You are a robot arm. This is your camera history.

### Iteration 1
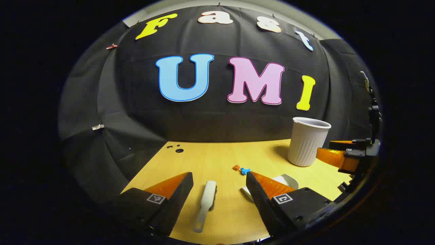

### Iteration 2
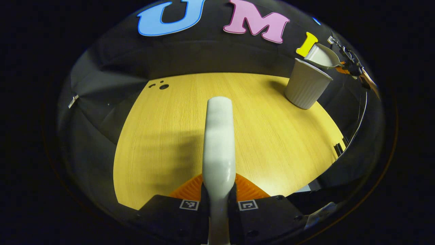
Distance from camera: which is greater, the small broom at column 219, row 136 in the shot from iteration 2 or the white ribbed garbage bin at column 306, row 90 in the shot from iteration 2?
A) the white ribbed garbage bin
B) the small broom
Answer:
A)
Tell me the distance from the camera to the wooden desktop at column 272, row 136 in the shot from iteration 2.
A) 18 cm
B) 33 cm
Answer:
B)

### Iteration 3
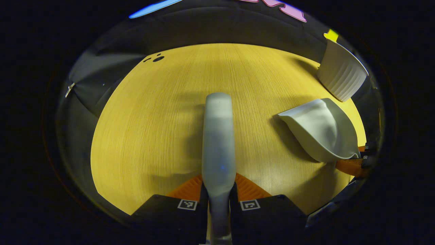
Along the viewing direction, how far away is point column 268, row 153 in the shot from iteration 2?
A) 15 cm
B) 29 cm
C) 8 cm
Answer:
B)
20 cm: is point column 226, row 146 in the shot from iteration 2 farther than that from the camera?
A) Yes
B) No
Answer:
B)
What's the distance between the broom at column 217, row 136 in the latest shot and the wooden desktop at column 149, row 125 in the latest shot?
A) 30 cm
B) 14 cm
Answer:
B)
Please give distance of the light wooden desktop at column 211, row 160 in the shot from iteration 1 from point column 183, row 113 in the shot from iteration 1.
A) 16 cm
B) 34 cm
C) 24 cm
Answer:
B)
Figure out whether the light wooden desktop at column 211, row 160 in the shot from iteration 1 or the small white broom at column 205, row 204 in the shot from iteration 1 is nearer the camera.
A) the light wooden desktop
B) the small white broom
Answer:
B)
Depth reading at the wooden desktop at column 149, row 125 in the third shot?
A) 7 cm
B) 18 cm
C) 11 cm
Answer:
B)
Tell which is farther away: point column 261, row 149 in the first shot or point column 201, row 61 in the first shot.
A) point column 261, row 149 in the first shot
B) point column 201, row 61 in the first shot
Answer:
A)
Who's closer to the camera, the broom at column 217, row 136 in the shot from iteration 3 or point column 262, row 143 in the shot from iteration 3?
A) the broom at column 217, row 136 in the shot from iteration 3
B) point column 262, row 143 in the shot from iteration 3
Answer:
A)
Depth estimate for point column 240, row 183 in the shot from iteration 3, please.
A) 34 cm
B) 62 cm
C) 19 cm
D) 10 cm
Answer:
D)
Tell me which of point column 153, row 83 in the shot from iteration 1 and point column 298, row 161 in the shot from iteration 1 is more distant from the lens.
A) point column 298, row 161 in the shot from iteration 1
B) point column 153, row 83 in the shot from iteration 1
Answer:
B)
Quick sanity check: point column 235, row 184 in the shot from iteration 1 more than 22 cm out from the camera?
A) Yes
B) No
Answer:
A)
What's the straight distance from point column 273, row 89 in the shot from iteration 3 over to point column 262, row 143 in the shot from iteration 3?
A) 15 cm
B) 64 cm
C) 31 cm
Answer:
A)
